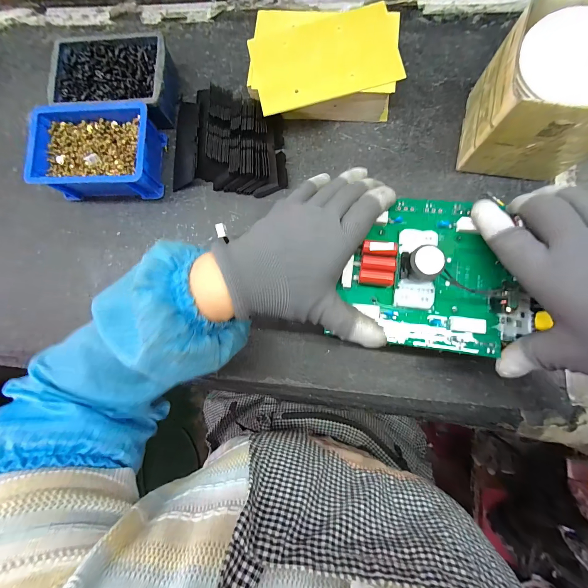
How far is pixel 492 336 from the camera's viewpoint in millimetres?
221

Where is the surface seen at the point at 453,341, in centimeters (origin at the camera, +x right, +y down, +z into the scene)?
(12.6, 3.8, 22.3)

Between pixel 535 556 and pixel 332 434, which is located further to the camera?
pixel 535 556

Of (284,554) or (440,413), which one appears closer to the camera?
(284,554)

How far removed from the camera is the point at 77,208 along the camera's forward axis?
15.02 inches

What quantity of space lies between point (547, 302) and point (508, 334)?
0.047m

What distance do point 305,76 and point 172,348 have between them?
0.328 metres

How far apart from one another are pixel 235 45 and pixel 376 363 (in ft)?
1.531

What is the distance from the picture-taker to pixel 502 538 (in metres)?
0.633

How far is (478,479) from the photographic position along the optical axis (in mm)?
678

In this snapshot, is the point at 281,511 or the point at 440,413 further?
the point at 440,413

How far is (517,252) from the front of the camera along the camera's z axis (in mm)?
193

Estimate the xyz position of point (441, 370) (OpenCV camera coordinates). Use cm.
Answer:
(16.6, 8.6, 31.6)

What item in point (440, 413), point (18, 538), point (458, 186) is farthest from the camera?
point (458, 186)

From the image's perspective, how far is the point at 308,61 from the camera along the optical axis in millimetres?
320

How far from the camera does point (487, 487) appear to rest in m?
0.660

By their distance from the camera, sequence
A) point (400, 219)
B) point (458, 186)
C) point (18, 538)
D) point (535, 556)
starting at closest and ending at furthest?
point (18, 538) < point (400, 219) < point (458, 186) < point (535, 556)

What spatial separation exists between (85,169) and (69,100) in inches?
3.61

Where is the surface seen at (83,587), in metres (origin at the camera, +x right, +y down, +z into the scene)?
(-0.101, 0.142, 0.136)

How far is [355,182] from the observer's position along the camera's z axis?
247mm

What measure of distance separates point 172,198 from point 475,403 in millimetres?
441

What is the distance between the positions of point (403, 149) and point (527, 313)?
244mm

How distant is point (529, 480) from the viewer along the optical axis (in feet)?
2.007
